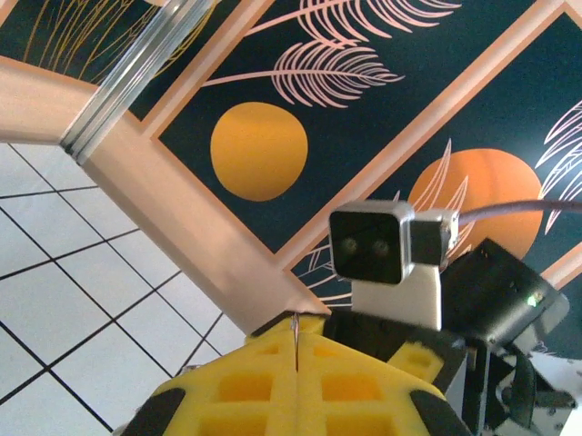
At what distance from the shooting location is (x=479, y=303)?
0.740ft

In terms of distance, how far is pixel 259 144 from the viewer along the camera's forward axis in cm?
64.8

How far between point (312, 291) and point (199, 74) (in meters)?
0.445

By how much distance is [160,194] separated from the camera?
0.685 m

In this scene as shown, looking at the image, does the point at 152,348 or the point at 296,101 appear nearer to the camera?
the point at 152,348

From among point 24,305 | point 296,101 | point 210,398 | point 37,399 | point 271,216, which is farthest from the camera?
point 271,216

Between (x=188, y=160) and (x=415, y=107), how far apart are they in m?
0.412

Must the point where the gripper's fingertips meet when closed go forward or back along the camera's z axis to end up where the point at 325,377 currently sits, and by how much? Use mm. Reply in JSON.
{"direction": "back", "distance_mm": 24}

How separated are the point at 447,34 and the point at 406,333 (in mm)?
571

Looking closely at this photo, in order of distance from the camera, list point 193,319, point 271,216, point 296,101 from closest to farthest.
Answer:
point 193,319, point 296,101, point 271,216

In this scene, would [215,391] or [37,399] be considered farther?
[37,399]

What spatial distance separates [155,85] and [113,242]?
30.4cm

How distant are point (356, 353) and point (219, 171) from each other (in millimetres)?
615

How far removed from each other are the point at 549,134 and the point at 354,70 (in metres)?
0.338

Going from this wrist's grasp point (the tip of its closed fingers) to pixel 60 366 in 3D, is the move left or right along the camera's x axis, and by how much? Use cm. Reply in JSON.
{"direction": "left", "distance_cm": 21.5}

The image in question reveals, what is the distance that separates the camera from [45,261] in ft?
1.338

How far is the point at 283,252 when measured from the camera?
0.676m

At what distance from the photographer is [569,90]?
56.9 cm

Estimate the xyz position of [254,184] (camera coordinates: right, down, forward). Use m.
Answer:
(-0.064, -0.065, 0.661)

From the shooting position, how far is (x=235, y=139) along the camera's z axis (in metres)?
0.651

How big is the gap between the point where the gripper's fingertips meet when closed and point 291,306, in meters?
0.613

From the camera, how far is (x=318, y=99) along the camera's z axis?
622 mm

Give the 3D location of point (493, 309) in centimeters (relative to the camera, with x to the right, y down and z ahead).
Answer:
(12.7, 5.6, 22.2)

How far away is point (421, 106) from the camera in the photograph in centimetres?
60.2

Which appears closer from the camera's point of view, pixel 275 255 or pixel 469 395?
pixel 469 395

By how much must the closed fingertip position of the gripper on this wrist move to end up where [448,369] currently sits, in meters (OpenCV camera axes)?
(0.061, 0.024, 0.046)

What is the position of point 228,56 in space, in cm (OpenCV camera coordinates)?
(-10.6, -28.6, 62.7)
